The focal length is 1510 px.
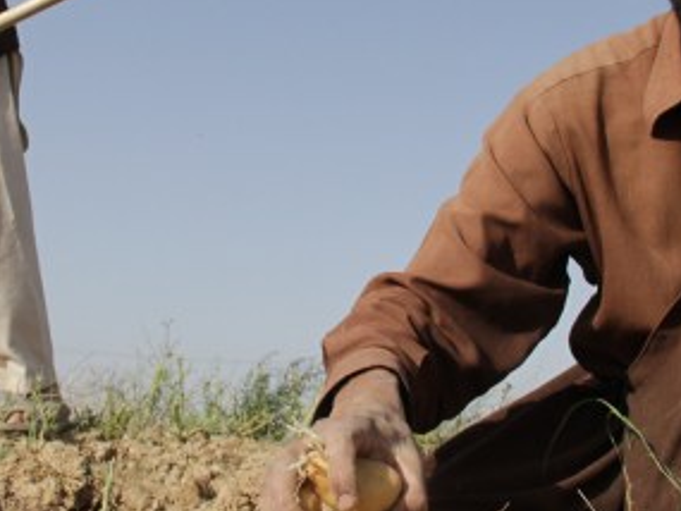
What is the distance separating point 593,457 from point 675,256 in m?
0.49

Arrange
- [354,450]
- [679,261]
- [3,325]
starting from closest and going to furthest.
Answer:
[354,450] → [679,261] → [3,325]

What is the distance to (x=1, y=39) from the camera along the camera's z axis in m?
5.39

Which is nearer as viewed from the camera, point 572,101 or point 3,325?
point 572,101

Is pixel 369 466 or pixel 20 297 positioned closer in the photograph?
pixel 369 466

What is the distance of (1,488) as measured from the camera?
2808mm

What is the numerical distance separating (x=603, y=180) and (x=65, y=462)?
1267mm

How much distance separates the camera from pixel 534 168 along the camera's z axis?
3227mm

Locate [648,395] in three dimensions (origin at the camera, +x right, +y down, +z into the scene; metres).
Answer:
(0.65, 0.29, 3.20)

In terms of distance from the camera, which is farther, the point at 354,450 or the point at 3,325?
the point at 3,325

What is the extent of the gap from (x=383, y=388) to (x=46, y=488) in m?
0.68

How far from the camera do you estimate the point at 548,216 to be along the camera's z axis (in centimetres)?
325

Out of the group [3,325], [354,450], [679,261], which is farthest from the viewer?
[3,325]

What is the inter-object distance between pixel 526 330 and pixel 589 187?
34cm

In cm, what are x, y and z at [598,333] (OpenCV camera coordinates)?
(57, 17, 333)

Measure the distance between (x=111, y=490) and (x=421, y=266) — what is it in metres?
0.78

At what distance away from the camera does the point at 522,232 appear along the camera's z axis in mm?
3206

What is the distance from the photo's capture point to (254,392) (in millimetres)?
5703

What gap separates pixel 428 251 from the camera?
10.3ft

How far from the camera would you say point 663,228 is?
3225 mm

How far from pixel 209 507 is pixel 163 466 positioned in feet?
4.53

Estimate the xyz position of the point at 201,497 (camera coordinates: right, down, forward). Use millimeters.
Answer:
(-314, 547, 3461)

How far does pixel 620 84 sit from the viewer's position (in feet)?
10.8
